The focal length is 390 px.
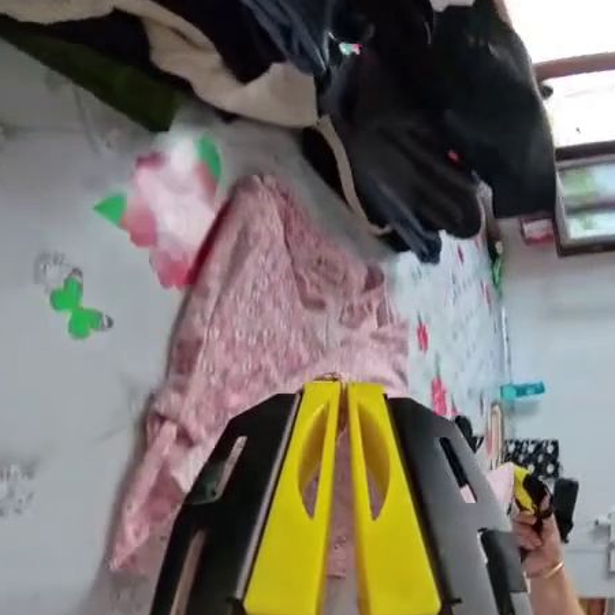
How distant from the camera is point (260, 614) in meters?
0.052

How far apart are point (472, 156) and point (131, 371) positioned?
0.437 metres

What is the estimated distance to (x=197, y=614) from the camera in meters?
0.052

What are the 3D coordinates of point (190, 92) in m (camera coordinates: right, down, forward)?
(-0.119, -0.218, 0.357)

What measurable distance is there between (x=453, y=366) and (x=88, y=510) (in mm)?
941

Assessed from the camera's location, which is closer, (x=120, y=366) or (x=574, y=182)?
(x=120, y=366)

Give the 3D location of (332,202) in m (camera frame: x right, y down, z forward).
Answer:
(0.035, -0.154, 0.564)

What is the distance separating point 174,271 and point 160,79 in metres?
0.172

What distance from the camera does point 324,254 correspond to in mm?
491

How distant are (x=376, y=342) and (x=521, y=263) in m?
1.729

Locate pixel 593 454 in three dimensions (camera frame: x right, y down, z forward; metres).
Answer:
(1.327, 0.630, 1.384)

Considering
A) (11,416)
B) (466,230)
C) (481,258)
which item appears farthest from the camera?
(481,258)

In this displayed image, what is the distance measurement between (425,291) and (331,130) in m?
0.480

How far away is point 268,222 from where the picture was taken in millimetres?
367

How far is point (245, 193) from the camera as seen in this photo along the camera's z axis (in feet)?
1.225

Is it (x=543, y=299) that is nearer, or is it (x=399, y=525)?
(x=399, y=525)

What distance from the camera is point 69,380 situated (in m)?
0.223

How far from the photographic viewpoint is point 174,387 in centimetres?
26.7

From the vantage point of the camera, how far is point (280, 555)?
0.208 feet

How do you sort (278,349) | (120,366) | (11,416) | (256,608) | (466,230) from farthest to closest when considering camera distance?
(466,230), (278,349), (120,366), (11,416), (256,608)

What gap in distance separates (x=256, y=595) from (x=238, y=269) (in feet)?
0.960

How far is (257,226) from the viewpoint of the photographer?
356mm
